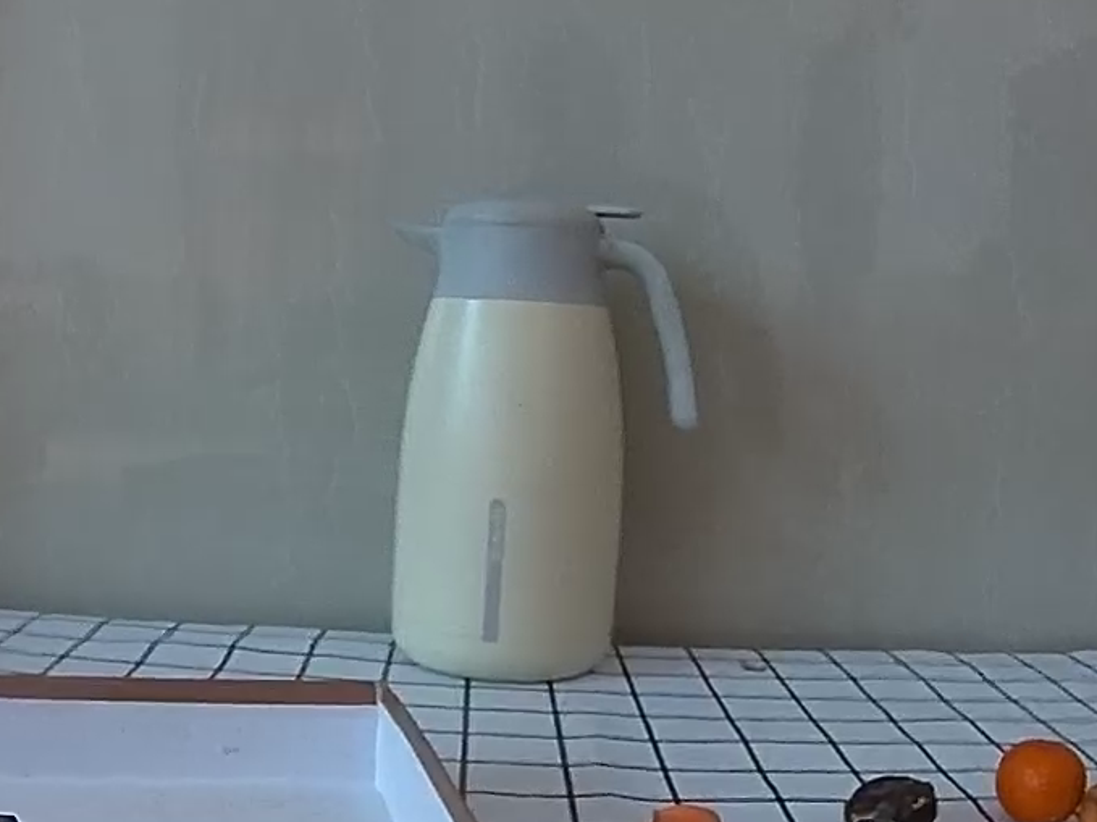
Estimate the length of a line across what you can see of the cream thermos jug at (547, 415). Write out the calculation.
Actual size ≈ 26.7 cm
Opposite edges: (536, 679), (556, 205)
Size in pixels = √((556 - 536)² + (679 - 205)²) = 474 px
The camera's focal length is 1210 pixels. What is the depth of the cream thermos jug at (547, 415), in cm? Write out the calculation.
Distance from the camera = focal length · actual size / size in pixels = 1210 · 26.7 / 474 = 68.2 cm
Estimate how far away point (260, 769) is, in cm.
50.4
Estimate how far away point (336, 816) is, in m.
0.473
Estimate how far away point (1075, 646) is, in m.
0.789
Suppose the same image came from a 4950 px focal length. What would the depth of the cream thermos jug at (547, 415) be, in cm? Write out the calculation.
Distance from the camera = focal length · actual size / size in pixels = 4950 · 26.7 / 474 = 278.8 cm
